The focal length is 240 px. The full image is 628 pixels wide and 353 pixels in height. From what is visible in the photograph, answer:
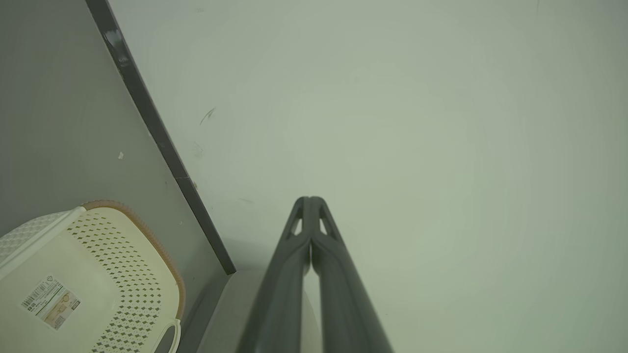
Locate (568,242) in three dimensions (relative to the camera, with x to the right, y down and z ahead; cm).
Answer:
(70.7, 18.9, 61.7)

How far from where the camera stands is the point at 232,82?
1.716 ft

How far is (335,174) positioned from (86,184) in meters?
0.53

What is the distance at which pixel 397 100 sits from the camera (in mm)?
505

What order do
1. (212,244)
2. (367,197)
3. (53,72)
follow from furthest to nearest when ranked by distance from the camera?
(212,244) → (367,197) → (53,72)

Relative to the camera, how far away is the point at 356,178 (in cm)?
61.8

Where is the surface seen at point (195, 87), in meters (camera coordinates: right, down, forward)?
(-0.267, -0.198, 0.537)

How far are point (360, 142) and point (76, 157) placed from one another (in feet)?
1.89

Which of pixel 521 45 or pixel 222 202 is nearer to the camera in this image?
pixel 521 45

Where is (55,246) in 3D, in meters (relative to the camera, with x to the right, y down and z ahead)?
(-0.429, 0.121, 0.371)

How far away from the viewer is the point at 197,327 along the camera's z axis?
60.5cm

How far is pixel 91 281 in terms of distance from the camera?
424mm

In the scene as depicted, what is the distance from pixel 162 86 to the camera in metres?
0.54

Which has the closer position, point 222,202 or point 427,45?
point 427,45

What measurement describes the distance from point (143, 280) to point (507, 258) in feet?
3.04

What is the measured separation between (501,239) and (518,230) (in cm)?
5.1

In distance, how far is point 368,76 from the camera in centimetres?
48.7

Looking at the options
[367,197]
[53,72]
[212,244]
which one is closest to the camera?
[53,72]

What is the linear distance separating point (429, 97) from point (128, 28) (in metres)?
0.65

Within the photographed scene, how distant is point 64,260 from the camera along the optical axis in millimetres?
383

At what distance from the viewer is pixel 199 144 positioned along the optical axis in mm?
616

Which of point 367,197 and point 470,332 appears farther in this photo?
point 470,332

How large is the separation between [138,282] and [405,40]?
702 mm
